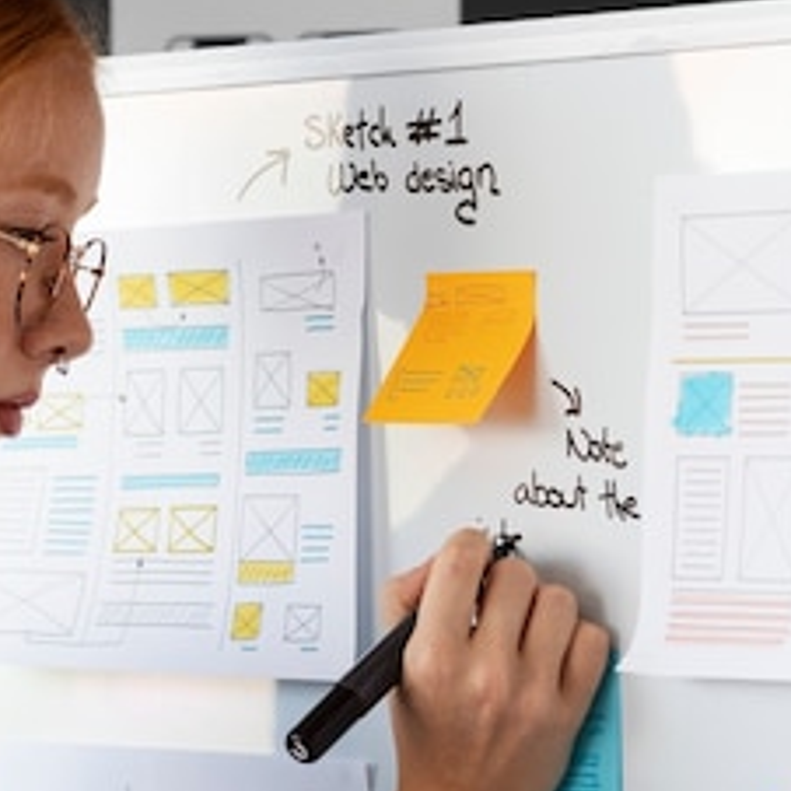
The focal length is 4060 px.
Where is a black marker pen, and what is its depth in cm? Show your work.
Position in the image: (365, 684)
Edges: (292, 754), (512, 533)
Size in pixels = sqrt((512 - 292)**2 + (754 - 533)**2) = 312 px
Physical size ~ 14.0 cm
Depth = focal length * physical size / size in pixels = 4060 * 14.0 / 312 = 182.2 cm
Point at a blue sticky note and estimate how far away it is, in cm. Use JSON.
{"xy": [593, 768], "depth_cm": 185.2}
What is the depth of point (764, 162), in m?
1.80
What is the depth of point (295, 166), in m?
1.94
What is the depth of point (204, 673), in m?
1.96
